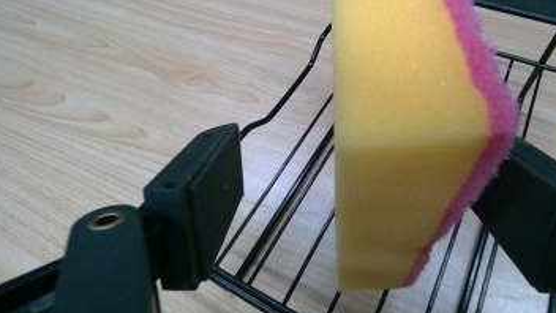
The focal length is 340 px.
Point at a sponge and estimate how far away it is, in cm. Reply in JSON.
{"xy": [425, 109], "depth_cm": 5.8}
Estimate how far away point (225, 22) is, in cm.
31.7
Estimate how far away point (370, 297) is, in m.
0.17
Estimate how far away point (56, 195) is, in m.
0.22
